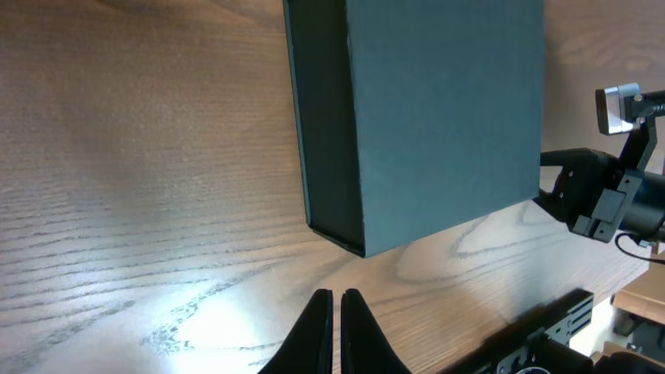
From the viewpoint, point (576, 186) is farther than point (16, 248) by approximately 115 mm.
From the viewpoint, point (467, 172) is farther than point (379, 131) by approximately 49 mm.
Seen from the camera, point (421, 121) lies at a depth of 226 mm.
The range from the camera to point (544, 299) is 540 mm.
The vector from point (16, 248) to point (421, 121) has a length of 254 mm.
